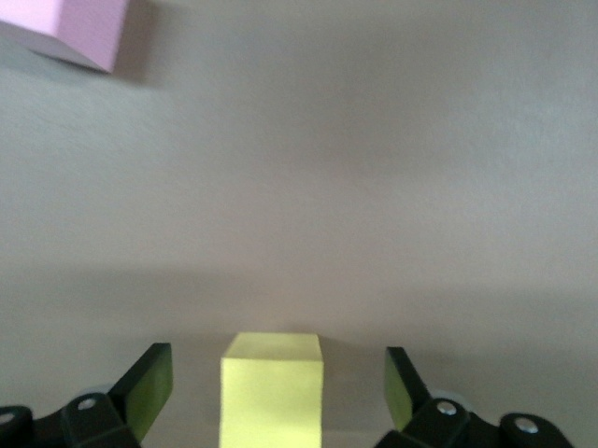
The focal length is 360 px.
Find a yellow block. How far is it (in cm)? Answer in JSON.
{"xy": [271, 386], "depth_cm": 21.1}
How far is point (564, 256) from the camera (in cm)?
26.5
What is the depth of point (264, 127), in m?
0.259
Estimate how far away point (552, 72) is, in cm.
25.3
